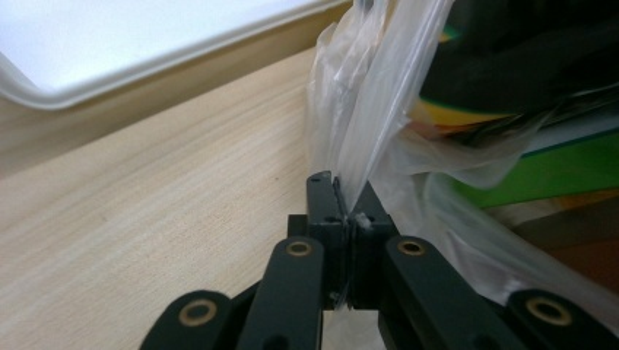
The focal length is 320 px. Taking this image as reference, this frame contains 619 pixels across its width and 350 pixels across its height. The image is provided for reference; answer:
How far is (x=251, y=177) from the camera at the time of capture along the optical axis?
157 mm

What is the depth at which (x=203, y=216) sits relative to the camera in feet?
0.471

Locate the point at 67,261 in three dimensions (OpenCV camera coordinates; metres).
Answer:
(-0.096, 0.034, 0.125)

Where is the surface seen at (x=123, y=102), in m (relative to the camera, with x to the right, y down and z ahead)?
(-0.093, -0.036, 0.158)

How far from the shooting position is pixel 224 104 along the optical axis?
0.557ft

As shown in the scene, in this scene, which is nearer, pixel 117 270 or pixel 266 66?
pixel 117 270

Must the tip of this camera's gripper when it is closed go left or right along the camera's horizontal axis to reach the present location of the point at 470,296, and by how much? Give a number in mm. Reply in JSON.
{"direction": "right", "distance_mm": 19}

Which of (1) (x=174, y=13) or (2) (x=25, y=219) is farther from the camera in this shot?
(1) (x=174, y=13)

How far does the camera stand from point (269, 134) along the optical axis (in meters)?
0.168

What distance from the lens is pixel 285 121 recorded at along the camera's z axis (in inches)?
6.84

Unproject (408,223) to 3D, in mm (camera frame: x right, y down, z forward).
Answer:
(50, 24, 158)

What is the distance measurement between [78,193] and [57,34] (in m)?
0.090

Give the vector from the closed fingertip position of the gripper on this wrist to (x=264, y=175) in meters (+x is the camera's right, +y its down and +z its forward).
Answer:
(-0.031, -0.007, 0.045)

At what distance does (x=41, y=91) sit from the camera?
4.70 inches

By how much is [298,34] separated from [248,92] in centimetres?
5.3

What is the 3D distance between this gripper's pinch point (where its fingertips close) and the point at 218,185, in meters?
0.065

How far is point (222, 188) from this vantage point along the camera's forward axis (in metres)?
0.151

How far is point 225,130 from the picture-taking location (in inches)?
6.44

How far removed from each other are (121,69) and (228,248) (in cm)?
9.1

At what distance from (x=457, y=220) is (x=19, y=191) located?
0.200m

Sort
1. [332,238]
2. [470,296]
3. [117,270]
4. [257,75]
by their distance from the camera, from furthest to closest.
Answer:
[257,75], [117,270], [332,238], [470,296]

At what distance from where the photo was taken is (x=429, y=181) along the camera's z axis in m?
0.166

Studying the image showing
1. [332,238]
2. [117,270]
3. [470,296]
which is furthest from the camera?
[117,270]

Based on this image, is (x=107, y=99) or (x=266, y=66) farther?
(x=266, y=66)

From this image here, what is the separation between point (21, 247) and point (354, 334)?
0.134 meters

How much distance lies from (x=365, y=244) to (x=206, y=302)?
4.0cm

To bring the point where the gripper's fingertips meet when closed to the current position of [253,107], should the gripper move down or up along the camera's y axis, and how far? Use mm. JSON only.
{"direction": "up", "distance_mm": 45}
